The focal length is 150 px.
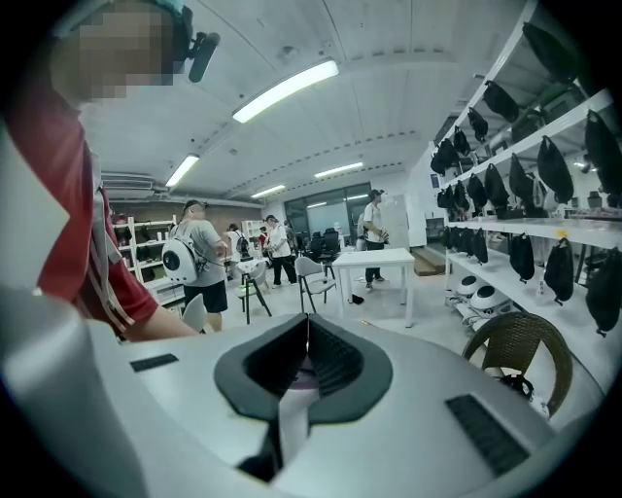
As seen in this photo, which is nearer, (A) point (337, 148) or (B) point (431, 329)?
(B) point (431, 329)

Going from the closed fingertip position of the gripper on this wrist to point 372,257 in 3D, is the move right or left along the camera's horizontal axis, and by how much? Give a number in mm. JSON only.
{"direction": "right", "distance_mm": 689}

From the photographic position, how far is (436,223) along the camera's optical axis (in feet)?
12.296

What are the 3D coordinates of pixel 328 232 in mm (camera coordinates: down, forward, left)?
(-340, 4765, -559)

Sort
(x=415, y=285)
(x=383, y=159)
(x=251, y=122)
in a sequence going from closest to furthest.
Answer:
1. (x=251, y=122)
2. (x=415, y=285)
3. (x=383, y=159)

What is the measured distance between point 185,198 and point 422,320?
5.371 metres

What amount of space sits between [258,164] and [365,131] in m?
2.518

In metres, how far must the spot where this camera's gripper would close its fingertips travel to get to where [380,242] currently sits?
2.394

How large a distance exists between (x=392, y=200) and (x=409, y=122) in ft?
7.923

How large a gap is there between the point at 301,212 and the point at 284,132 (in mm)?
2809

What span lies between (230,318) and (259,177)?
366.7 centimetres

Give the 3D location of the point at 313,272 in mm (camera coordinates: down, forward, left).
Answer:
(410, 2005, -34)

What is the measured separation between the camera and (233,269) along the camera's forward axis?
4142 mm

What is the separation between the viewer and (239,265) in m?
2.667

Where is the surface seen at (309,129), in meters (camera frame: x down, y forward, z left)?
(-2.017, 2.228, 0.025)

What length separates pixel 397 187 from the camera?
4.115m

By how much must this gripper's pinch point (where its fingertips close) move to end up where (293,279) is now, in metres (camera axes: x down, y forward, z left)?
(0.787, 3.206, 0.385)

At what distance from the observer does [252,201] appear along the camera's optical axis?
4719 millimetres

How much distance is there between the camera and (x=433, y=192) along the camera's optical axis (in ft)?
12.157

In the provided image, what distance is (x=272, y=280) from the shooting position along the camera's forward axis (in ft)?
12.205

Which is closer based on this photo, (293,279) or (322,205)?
(293,279)

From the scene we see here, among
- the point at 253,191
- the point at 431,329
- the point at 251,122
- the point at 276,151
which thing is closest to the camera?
the point at 431,329

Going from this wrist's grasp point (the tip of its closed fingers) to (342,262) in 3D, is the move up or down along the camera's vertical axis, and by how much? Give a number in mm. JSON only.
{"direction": "down", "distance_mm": 151}

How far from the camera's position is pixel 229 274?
4.178 m

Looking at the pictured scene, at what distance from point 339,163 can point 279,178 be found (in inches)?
68.04

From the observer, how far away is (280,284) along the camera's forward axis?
335.1 cm

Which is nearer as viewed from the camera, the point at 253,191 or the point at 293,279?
the point at 293,279
